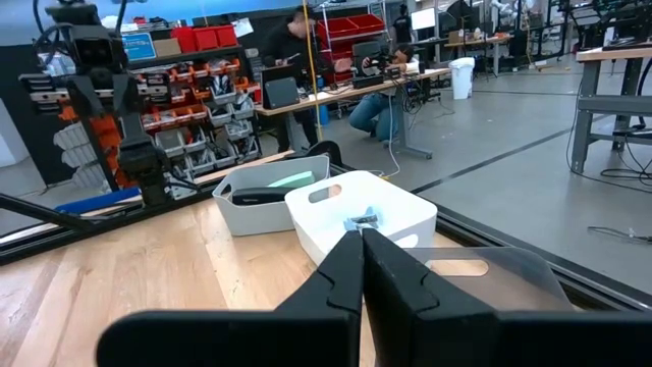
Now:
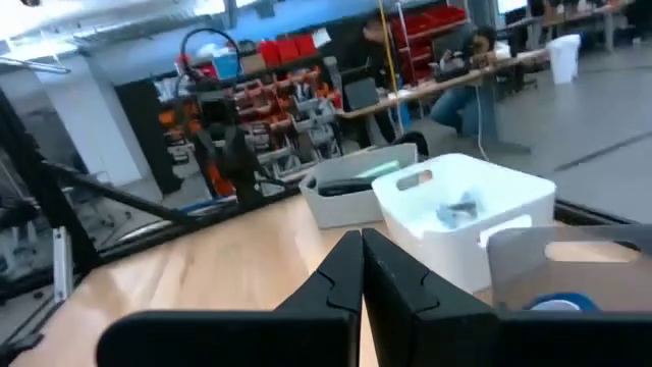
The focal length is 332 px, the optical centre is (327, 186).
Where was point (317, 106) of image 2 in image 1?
[235, 100]
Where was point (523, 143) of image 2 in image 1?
[425, 150]
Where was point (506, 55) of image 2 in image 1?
[416, 69]
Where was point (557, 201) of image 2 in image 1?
[439, 218]
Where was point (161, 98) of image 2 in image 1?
[47, 72]
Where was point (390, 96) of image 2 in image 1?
[310, 97]
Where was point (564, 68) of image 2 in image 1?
[462, 86]
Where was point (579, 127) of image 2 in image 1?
[470, 140]
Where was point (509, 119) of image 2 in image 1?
[416, 127]
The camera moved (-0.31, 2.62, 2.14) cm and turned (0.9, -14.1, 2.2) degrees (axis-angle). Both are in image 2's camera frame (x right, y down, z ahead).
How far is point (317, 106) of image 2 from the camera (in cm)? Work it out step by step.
Match in image 1: (235, 100)
Lens distortion: small
Without the rotation = (235, 100) rotated by (-0.9, 14.1, -2.2) degrees = (316, 111)
Disparity in y = 111 - 106 = 5 px, too small to triangulate
Depth ≈ 229.3 cm
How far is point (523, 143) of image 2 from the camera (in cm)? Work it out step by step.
Match in image 1: (425, 150)
Lens distortion: small
Without the rotation = (425, 150) rotated by (-0.9, 14.1, -2.2) degrees = (521, 146)
Disparity in y = 146 - 143 = 3 px, too small to triangulate
Depth ≈ 284.6 cm
